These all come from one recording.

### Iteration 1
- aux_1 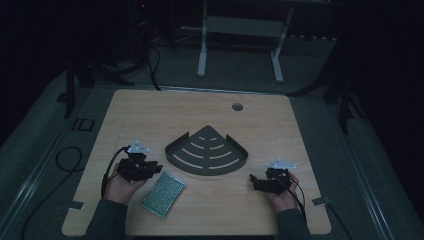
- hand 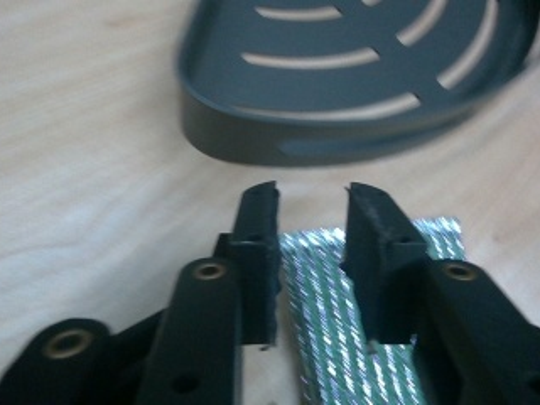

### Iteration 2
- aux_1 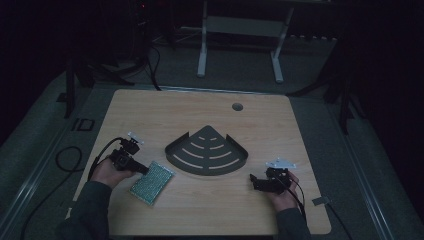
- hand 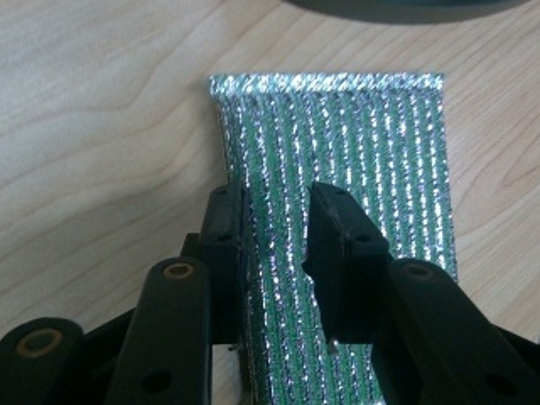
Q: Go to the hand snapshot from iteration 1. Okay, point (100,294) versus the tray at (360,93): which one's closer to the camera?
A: point (100,294)
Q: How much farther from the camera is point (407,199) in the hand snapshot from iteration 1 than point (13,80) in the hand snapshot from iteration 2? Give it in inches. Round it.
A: 3
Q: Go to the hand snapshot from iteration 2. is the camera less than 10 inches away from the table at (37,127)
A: yep
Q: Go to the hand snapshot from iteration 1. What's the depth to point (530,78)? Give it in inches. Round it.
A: 10
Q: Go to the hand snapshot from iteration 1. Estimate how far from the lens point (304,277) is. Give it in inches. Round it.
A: 6
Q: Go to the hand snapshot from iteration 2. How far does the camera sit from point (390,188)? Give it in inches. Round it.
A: 5
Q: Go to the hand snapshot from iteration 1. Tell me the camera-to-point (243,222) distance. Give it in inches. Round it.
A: 3
